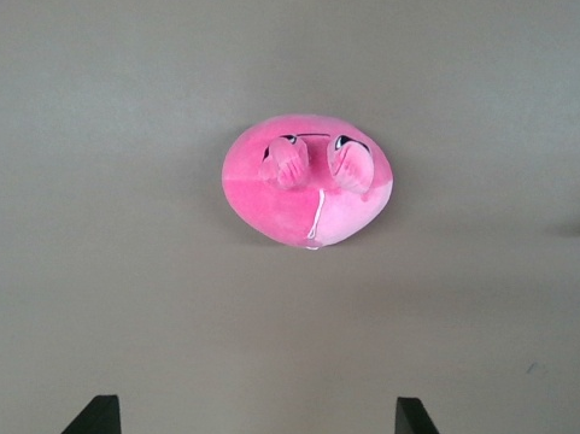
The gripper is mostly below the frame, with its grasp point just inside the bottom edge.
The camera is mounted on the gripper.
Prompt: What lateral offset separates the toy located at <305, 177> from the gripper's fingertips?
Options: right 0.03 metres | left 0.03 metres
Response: right 0.03 metres

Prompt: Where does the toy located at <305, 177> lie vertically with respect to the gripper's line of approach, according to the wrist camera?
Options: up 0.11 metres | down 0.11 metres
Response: up 0.11 metres

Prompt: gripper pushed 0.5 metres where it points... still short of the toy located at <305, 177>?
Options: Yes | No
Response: No

